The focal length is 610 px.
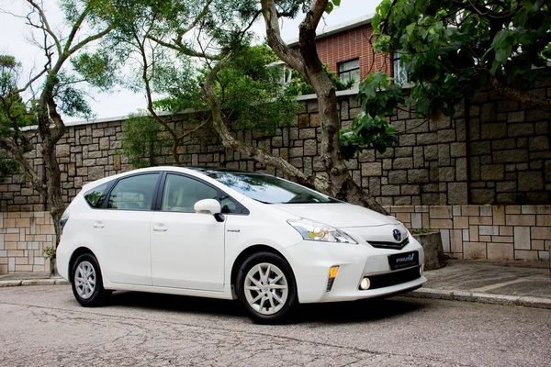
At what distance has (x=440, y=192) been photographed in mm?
10938

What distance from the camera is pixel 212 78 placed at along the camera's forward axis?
1205cm

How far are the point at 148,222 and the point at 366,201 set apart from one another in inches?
153

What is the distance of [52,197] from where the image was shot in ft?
45.1

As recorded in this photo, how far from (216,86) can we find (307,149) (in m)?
3.22

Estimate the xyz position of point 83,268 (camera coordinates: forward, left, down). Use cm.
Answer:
(745, 236, 104)

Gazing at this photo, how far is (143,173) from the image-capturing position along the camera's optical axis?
7.32m

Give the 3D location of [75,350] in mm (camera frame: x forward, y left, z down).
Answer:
(5055, 1659, 1384)

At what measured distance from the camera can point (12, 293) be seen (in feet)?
31.5

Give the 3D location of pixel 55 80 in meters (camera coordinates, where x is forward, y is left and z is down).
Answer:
(13.20, 4.77, -2.24)

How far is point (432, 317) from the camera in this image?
588cm

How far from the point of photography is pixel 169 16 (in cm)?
1130

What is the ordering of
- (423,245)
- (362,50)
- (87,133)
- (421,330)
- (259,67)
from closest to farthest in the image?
(421,330), (423,245), (259,67), (87,133), (362,50)

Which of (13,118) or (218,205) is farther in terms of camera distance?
(13,118)

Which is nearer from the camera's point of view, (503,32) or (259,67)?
(503,32)

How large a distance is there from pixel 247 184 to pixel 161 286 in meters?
1.45

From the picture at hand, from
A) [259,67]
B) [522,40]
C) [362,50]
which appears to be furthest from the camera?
[362,50]

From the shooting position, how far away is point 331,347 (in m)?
4.79

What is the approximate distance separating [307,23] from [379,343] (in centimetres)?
537

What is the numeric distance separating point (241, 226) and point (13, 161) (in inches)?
506

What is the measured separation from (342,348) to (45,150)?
10.8 m

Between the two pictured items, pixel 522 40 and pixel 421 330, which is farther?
pixel 522 40

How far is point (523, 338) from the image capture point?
4953mm
